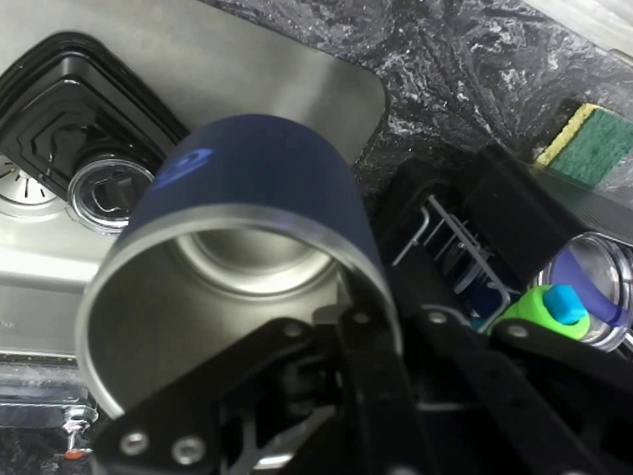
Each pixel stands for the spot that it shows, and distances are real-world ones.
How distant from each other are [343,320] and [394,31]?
0.969 feet

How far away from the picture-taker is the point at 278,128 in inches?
6.74

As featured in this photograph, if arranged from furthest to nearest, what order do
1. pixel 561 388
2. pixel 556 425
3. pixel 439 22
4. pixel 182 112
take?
1. pixel 182 112
2. pixel 439 22
3. pixel 561 388
4. pixel 556 425

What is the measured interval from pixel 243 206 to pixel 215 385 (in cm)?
4.4

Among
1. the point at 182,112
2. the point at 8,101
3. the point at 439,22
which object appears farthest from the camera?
the point at 182,112

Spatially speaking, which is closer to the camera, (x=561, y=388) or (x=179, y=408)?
(x=179, y=408)

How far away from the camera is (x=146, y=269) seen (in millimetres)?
178

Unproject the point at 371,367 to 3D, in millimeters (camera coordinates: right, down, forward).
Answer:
(11, 26, 99)

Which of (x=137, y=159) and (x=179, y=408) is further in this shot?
(x=137, y=159)

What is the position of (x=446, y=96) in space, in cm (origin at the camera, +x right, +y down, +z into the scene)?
(10.8, -11.8, 41.2)

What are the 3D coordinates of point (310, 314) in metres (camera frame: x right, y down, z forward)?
(-0.003, 0.033, 0.207)

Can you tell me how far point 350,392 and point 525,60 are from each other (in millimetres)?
398

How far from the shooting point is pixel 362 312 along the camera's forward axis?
0.132 meters

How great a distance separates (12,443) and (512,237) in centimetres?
58.7

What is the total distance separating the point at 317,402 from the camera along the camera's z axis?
0.410 ft

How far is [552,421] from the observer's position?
83 mm

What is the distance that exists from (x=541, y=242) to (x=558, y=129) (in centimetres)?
19.3

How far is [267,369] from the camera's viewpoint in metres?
0.105

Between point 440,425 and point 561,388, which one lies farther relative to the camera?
point 561,388

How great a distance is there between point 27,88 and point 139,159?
114 millimetres

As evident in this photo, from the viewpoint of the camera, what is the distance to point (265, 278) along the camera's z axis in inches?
8.41

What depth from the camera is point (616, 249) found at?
1.193 feet

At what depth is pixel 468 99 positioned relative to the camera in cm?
42.1
